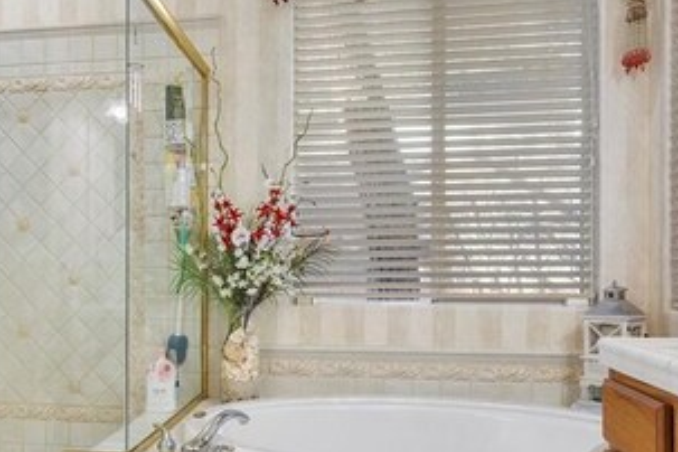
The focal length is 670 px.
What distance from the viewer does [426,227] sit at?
9.05ft

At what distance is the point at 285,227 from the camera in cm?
253

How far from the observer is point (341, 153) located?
2.78 metres

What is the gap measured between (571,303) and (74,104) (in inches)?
78.1

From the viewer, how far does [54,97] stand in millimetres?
2177

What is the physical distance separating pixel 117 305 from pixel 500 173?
158cm

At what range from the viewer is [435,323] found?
8.93 ft

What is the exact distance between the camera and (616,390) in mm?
1374

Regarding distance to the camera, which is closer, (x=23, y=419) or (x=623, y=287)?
(x=23, y=419)

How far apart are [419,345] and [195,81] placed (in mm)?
1366

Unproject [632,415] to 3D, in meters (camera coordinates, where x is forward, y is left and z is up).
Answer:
(1.29, -0.51, -0.34)

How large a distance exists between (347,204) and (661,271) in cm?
116

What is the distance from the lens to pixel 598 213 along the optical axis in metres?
2.76

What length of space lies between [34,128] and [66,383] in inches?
34.5

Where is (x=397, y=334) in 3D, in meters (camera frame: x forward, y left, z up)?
(2.72, -0.21, -0.44)

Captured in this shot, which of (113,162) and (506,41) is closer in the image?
(113,162)

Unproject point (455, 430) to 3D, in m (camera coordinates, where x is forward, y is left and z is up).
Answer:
(2.47, -0.40, -0.74)

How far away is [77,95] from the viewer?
2170 mm

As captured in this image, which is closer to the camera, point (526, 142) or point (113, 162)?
point (113, 162)

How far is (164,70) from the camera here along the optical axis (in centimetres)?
226

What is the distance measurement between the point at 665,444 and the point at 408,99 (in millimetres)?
1855
